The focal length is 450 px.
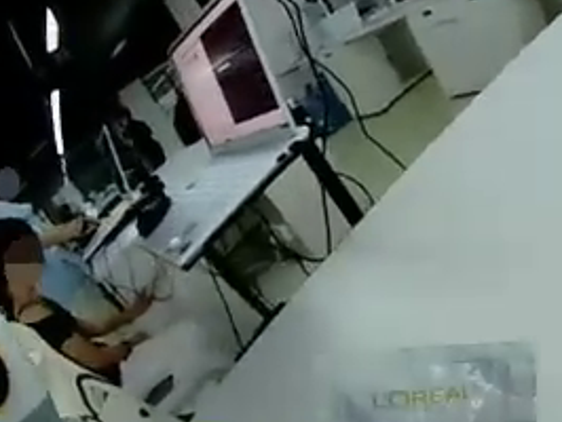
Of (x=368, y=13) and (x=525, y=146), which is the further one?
(x=368, y=13)

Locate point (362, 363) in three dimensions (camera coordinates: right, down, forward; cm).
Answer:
(2.2, 4.4, 12.2)

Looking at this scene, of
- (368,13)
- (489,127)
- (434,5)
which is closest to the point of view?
(489,127)

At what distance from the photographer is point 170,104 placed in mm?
5706

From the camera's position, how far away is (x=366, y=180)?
107.23 inches

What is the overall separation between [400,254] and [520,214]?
142mm

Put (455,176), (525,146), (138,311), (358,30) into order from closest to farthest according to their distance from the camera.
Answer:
(525,146), (455,176), (138,311), (358,30)

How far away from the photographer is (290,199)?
220.4 cm

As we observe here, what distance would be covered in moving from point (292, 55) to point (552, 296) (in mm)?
4125

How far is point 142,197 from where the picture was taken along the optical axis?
1391mm

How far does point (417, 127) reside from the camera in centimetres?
292.9

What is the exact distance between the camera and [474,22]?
7.892 feet

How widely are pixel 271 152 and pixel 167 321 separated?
1.284 meters

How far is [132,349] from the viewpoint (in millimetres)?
1551

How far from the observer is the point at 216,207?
24.72 inches

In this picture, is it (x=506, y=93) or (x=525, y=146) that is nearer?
(x=525, y=146)

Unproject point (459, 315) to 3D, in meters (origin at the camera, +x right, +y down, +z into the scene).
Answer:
(0.147, 0.089, 0.346)

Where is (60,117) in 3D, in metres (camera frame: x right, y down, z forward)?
(-2.853, -1.158, 5.058)

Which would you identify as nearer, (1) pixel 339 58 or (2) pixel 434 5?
(2) pixel 434 5

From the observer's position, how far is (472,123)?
645 mm

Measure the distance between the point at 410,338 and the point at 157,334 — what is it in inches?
58.40

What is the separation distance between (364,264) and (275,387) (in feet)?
0.577

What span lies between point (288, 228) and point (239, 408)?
1761mm
